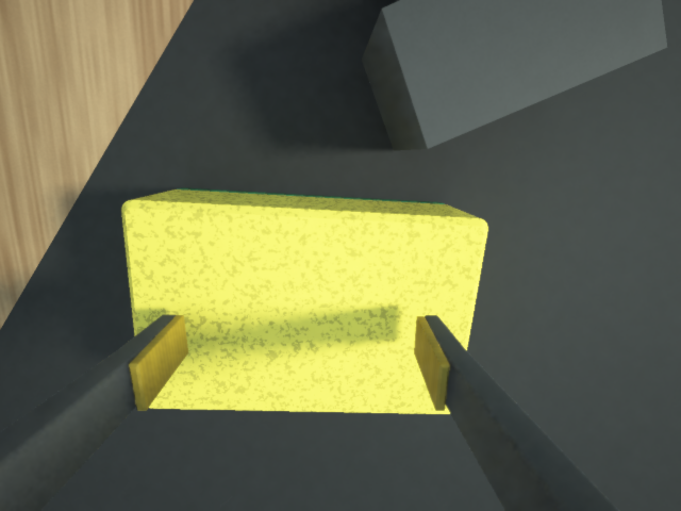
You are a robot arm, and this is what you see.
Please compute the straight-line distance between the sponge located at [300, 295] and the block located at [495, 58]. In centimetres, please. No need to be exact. Around 8 cm.
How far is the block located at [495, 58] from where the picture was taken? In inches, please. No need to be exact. 3 in, roughly.
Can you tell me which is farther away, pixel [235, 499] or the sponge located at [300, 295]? Pixel [235, 499] is further.
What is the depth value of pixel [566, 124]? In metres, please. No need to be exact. Close to 0.14 m.
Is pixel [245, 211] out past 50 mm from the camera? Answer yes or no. yes
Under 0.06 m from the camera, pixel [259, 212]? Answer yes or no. no
